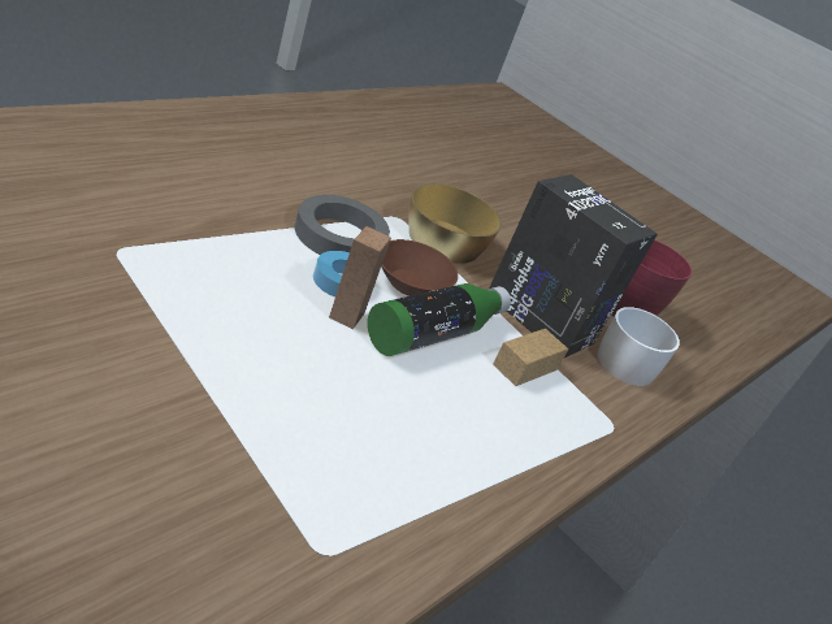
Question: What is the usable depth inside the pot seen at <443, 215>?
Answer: 4.7 centimetres

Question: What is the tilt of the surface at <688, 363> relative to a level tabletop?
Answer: 0°

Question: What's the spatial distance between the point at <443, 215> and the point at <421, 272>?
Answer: 14.7 centimetres

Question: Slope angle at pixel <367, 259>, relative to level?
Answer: 90°

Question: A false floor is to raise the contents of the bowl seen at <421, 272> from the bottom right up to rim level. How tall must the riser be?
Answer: 2.7 centimetres

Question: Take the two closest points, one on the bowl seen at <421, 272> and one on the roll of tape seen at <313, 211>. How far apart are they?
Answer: 0.6 centimetres

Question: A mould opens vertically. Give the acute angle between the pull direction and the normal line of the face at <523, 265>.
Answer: 90°

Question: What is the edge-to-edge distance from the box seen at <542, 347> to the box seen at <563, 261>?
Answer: 2.5 centimetres

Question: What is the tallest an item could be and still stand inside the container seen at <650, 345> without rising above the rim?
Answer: 5.2 centimetres

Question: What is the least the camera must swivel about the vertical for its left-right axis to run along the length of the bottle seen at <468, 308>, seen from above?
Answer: 40°

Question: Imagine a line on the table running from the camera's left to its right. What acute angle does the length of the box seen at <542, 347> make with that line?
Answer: 40°

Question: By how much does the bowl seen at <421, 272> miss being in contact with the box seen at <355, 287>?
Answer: 4.7 centimetres

